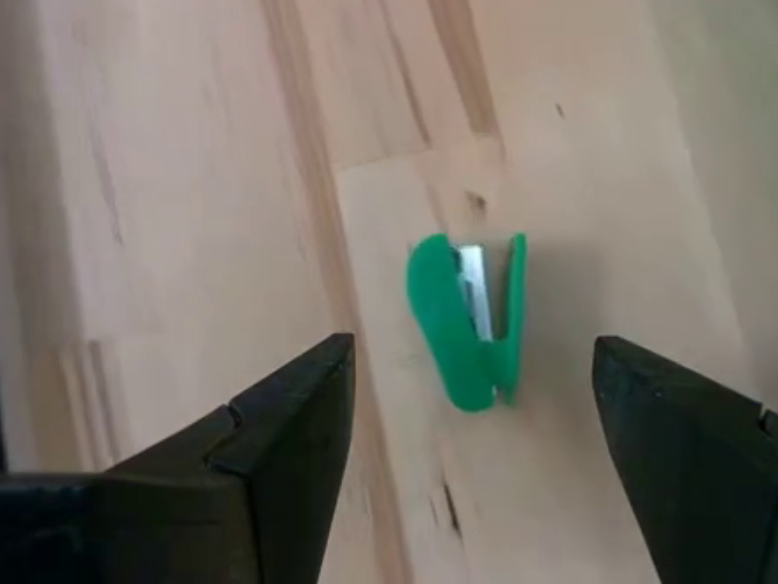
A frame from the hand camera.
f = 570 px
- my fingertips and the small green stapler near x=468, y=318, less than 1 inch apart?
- Yes.
